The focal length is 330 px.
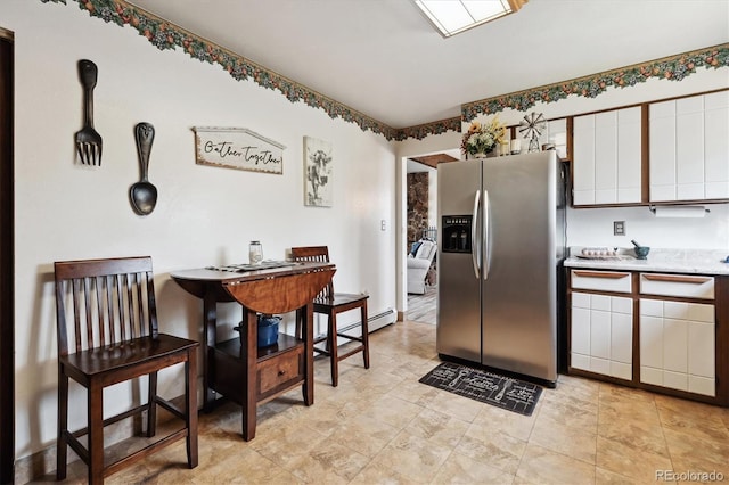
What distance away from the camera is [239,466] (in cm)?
158

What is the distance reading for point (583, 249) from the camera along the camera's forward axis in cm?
278

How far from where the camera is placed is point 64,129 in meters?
1.57

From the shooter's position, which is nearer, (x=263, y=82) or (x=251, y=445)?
(x=251, y=445)

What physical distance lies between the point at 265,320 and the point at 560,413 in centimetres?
188

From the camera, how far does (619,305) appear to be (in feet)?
7.64

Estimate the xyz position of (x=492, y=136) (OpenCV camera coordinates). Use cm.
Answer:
(101, -84, 262)

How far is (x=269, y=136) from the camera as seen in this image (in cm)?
254

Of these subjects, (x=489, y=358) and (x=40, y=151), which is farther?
(x=489, y=358)

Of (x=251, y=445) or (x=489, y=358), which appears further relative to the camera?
(x=489, y=358)

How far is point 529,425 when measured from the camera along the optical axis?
1.89 meters

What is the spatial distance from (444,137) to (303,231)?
201cm

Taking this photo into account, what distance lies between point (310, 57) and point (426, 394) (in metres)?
2.49

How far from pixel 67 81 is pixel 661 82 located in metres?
3.71

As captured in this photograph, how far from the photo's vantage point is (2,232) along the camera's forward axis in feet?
4.90

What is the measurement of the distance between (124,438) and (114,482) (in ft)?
1.14

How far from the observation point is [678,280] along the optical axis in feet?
7.02

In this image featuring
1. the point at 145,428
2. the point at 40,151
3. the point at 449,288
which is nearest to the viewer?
the point at 40,151

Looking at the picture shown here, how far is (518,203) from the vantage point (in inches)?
95.0

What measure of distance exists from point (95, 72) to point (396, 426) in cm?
244

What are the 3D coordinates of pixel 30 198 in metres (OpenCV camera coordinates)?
(-1.49, -0.19, 1.48)

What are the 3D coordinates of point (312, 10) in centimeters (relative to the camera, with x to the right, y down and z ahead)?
(-29, -129, 186)

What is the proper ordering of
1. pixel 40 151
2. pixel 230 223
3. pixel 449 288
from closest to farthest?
pixel 40 151 < pixel 230 223 < pixel 449 288
